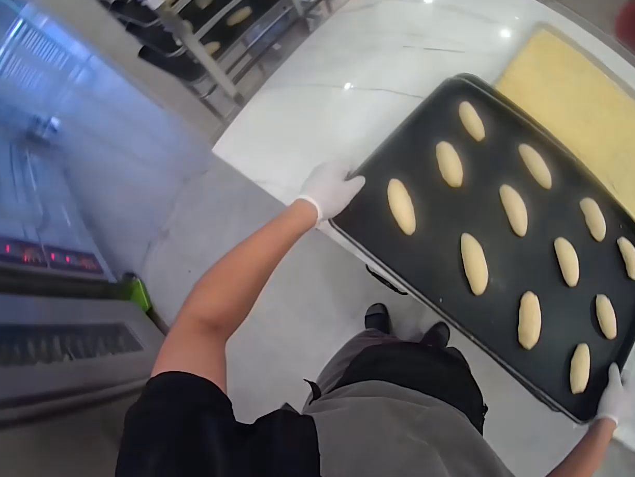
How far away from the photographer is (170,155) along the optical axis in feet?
5.052

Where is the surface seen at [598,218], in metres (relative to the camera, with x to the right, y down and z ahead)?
(0.515, -0.039, 0.415)

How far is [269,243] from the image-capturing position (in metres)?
0.426

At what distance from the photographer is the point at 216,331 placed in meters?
0.380

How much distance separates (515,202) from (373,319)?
3.296 ft

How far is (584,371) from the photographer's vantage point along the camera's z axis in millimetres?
346

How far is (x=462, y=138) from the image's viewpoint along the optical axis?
1.661 ft

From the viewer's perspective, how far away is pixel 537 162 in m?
0.464

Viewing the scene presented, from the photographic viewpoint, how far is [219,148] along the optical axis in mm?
777

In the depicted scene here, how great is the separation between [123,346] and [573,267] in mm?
1724

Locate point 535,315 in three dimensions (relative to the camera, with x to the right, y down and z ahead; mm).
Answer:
(335, 120, 398)

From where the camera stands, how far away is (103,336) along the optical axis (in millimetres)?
1289

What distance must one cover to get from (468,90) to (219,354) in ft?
2.011

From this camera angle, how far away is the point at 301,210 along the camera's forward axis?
45.3cm

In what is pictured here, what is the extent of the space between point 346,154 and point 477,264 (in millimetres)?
393

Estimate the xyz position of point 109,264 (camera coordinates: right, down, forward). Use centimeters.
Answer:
(-120.7, 14.4, 154.8)
